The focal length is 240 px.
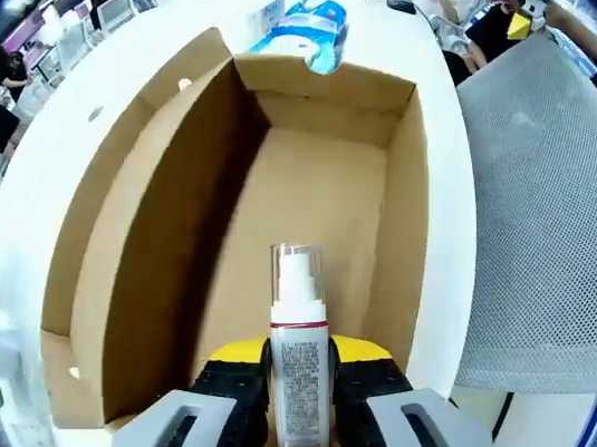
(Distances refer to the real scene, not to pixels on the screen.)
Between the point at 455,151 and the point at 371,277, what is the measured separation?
0.202 meters

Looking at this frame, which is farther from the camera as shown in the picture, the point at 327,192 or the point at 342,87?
the point at 327,192

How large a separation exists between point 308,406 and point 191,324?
12.4 centimetres

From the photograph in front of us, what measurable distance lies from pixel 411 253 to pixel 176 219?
15.0 cm

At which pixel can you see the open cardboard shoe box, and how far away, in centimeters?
(137,292), 11.7 centimeters

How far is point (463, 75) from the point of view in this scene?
2.109ft

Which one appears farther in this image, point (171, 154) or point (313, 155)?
point (313, 155)

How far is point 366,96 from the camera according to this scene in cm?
16.8

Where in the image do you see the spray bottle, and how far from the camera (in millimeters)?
(299,353), 100 millimeters

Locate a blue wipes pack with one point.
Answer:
[310,25]

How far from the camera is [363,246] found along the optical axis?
7.74 inches

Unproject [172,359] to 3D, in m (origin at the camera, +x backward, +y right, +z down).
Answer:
(-0.151, -0.105, 0.111)

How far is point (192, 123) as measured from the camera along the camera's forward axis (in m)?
0.142

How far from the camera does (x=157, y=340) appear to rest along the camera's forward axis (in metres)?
0.135

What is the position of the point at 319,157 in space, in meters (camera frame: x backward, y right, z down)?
(-0.225, 0.021, -0.065)

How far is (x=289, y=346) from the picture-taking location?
0.335ft

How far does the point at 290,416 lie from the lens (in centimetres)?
8.9

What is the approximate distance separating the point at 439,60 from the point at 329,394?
1.775 feet

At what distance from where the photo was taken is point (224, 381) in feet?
0.213

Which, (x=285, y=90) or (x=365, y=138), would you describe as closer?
(x=285, y=90)
